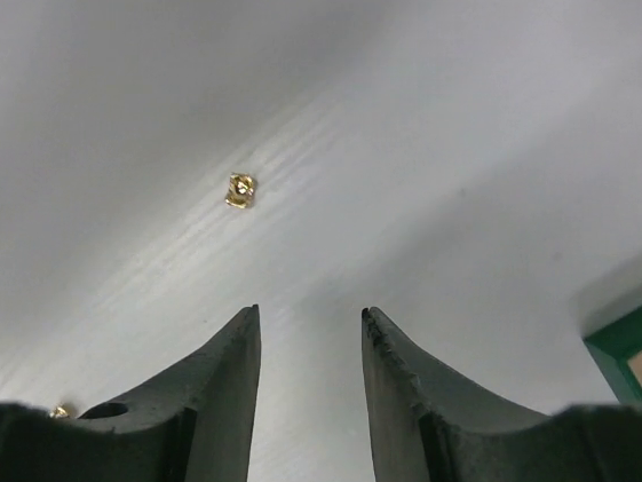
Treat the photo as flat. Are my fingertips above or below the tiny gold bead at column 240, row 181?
below
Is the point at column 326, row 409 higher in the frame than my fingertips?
no
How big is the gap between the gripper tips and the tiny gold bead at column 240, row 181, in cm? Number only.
7
